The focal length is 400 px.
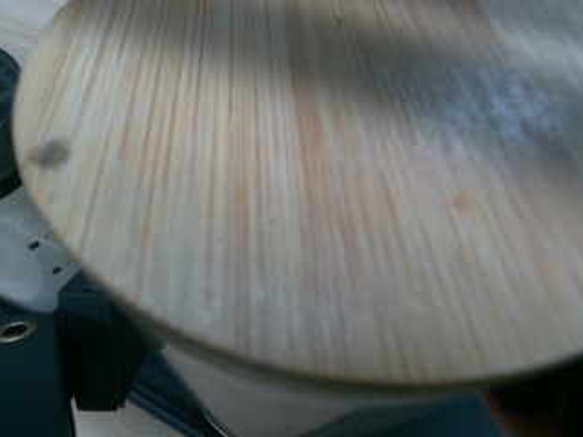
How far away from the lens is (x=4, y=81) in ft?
0.355

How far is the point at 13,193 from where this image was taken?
4.44 inches

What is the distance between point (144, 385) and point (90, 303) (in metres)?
0.107

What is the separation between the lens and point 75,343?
0.078 metres

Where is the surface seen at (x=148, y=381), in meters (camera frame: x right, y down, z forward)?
(-0.062, 0.071, 0.168)

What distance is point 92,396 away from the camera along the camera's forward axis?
0.081 m

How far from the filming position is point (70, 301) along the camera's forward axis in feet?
0.251

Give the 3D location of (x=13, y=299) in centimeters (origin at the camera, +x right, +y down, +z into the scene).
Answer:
(-12.2, 3.6, 16.4)

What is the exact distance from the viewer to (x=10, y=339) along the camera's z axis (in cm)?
6.8

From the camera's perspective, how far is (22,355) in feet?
0.211

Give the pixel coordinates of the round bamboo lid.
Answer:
(334, 182)

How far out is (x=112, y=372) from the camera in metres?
0.080
